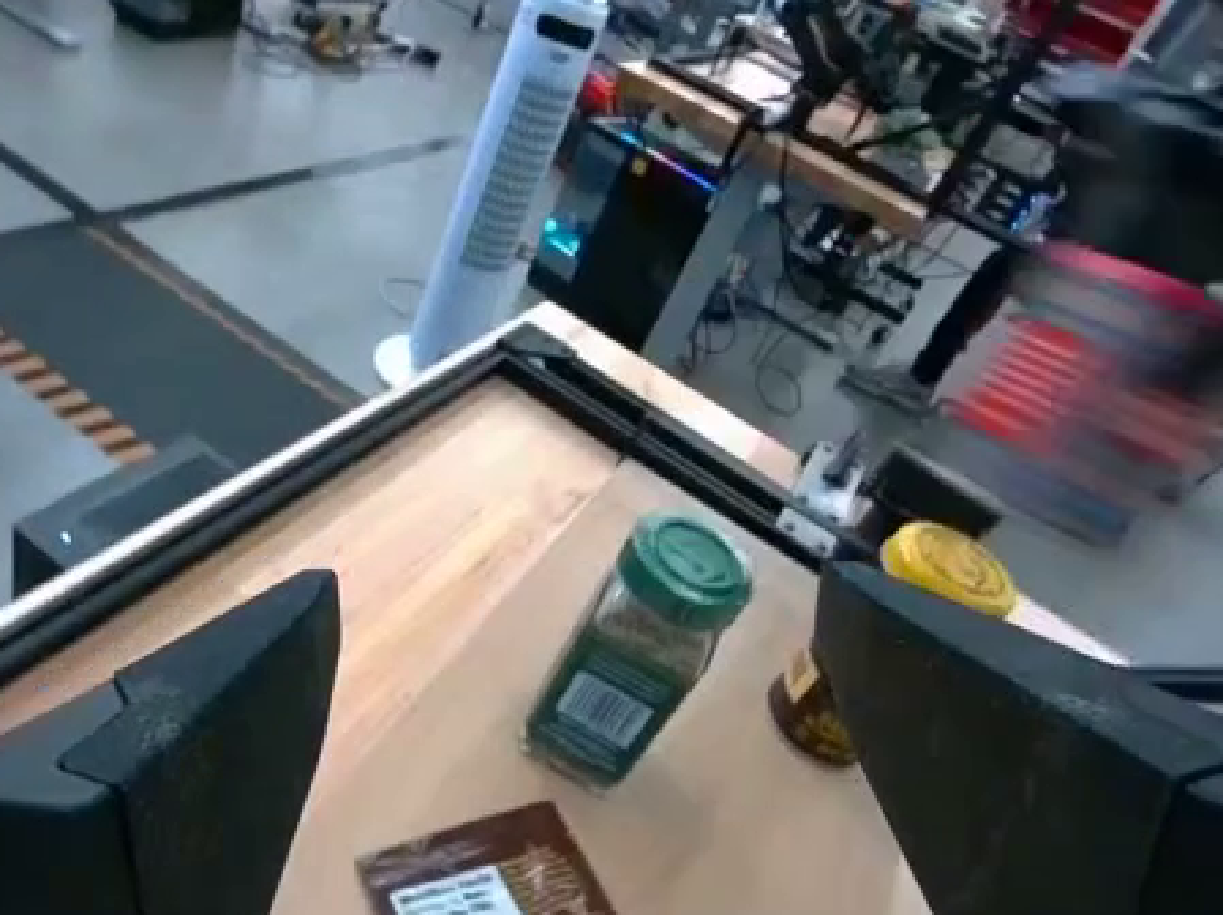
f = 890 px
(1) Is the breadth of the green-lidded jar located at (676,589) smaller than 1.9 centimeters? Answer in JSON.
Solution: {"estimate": false}
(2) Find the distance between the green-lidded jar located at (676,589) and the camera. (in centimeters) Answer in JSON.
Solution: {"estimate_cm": 27.9}
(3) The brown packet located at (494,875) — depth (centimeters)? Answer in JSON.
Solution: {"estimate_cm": 29.4}
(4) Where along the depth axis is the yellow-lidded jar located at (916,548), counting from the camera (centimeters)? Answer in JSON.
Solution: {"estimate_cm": 34.5}
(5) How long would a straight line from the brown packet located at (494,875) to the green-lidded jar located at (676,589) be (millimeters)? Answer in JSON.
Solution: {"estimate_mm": 115}
